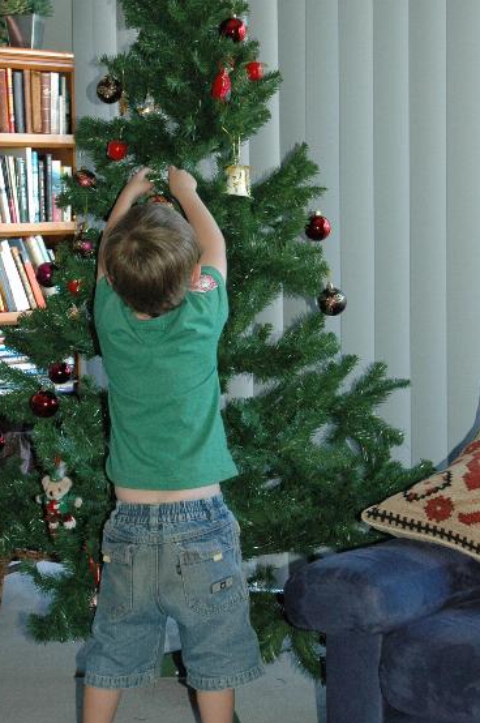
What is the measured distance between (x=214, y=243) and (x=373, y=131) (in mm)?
1308

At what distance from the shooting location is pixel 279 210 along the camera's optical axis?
2750mm

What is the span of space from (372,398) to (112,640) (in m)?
0.88

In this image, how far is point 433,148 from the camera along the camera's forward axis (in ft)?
11.3

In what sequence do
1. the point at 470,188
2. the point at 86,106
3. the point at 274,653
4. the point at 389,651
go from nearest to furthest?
the point at 389,651 → the point at 274,653 → the point at 470,188 → the point at 86,106

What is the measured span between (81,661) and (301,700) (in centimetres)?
59

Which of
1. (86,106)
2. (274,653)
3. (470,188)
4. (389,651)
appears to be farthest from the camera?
(86,106)

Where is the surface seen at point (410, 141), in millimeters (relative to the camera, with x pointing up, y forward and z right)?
(630, 3489, 488)

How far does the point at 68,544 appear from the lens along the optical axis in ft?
9.18

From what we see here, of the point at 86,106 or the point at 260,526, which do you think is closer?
the point at 260,526

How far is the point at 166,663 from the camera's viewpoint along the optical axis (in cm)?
304

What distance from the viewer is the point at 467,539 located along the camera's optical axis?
2.24m

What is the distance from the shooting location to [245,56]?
2.69 meters

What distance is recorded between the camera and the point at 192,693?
300cm

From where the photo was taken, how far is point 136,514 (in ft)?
7.53

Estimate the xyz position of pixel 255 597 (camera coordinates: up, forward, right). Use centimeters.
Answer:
(-55, 287, 4)

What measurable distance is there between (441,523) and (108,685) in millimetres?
704

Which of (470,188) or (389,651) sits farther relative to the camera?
(470,188)

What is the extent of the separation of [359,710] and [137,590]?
0.46m

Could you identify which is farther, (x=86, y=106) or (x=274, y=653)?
(x=86, y=106)

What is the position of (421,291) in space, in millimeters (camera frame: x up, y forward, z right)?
(201, 3507, 523)

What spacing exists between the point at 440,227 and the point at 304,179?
32.1 inches

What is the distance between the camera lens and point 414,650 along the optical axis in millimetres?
2100
